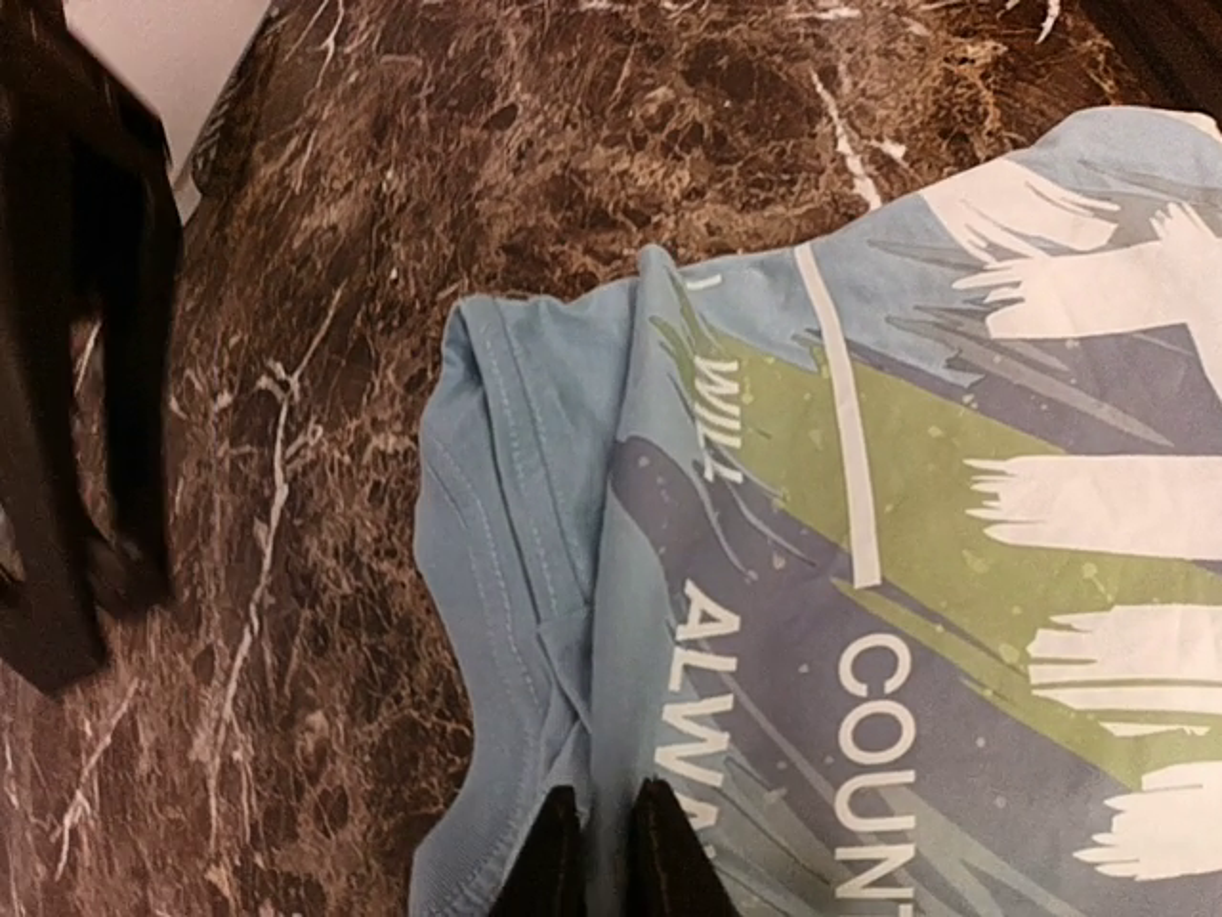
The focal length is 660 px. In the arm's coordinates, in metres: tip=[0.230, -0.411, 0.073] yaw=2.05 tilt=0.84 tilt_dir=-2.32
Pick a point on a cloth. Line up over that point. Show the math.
Cloth: at (825, 533)
Going straight down, the gripper lands at: (695, 767)
Gap right in the picture ≈ 0.036 m
Gap up in the picture ≈ 0.049 m
Picture right, in the arm's axes = (cos(yaw), sin(yaw)) = (cos(2.05), sin(2.05)) = (-0.461, 0.887)
Picture up, in the arm's axes = (-sin(yaw), cos(yaw)) = (-0.887, -0.461)
Move = gap right × picture right + gap up × picture up = 0.036 × (-0.461, 0.887) + 0.049 × (-0.887, -0.461) = (-0.060, 0.009) m
Target = tip + move = (0.230, -0.411) + (-0.060, 0.009) = (0.170, -0.402) m
Length of the move = √((-0.060)² + 0.009²) = 0.061 m
Lined up already (within 0.02 m)? 0.061 ≥ 0.02, so no
